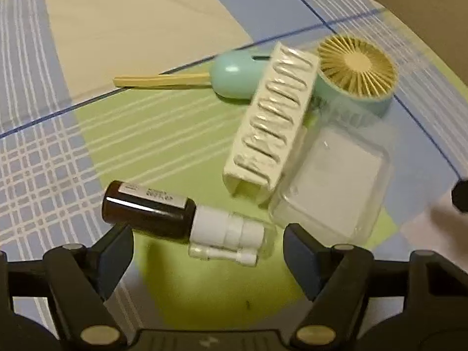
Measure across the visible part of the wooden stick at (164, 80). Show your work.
True size ~ 6.5 cm
Opposite edges: (113, 83), (210, 79)
Apparent size = sqrt((210 - 113)**2 + (83 - 79)**2) = 97 px
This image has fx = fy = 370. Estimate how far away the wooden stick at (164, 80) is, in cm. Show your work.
Depth = focal length * true size / apparent size = 370 * 6.5 / 97 = 24.8 cm
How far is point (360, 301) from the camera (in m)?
0.072
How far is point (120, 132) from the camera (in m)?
0.223
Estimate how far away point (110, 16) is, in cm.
28.0
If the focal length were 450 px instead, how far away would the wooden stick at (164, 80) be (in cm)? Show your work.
Depth = focal length * true size / apparent size = 450 * 6.5 / 97 = 30.2 cm
